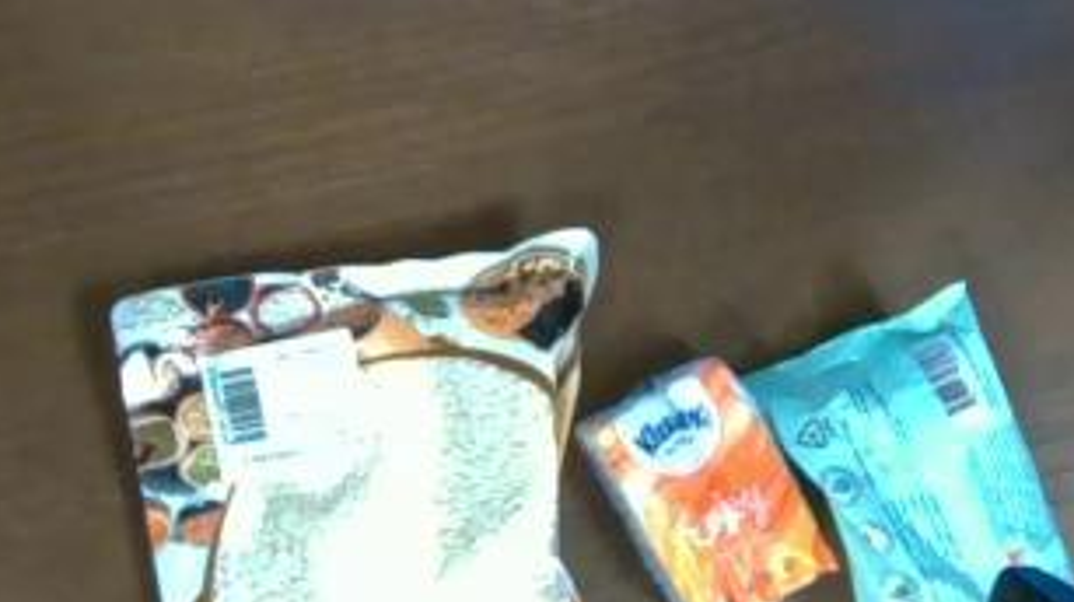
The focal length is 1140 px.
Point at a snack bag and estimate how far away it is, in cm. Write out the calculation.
Pixel: (680, 446)
Edges: (637, 537), (781, 457)
Span in pixels = √((781 − 637)² + (537 − 457)²) = 165 px
Actual span ≈ 5.2 cm
Depth = focal length × actual span / span in pixels = 1140 × 5.2 / 165 = 35.9 cm
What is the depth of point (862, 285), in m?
0.40
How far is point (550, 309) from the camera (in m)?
0.36
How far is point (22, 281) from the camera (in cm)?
36.7
